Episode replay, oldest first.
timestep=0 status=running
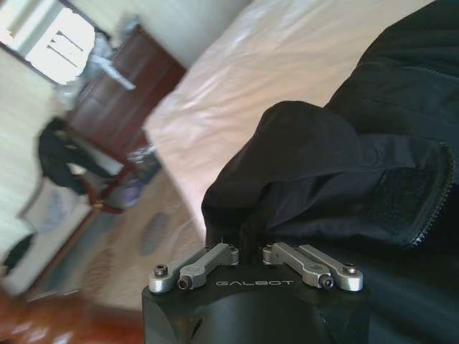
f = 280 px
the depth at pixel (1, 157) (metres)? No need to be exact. 2.8
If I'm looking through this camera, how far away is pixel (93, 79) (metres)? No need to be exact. 2.5
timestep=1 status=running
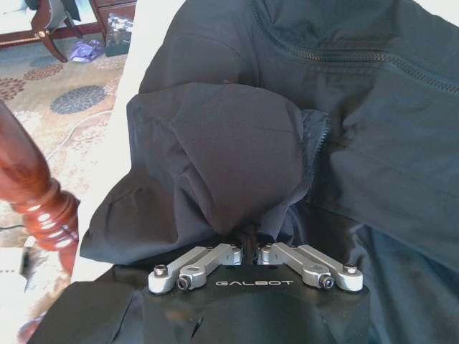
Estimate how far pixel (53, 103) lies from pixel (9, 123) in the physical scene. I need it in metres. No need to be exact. 1.8
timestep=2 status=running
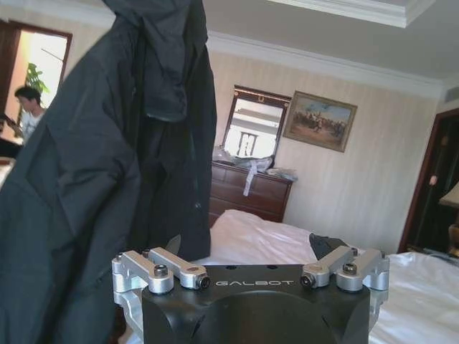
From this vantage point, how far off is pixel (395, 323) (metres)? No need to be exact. 0.8
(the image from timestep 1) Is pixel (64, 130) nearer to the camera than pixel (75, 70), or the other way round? pixel (64, 130)
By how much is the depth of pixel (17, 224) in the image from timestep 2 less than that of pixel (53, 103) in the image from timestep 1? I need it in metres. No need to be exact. 1.4
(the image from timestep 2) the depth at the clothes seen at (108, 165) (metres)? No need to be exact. 0.5
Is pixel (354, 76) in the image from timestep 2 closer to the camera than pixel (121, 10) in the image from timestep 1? no
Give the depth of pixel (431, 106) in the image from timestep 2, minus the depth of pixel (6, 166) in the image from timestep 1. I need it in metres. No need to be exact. 3.1
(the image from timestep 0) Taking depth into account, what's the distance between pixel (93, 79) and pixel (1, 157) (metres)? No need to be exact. 1.3
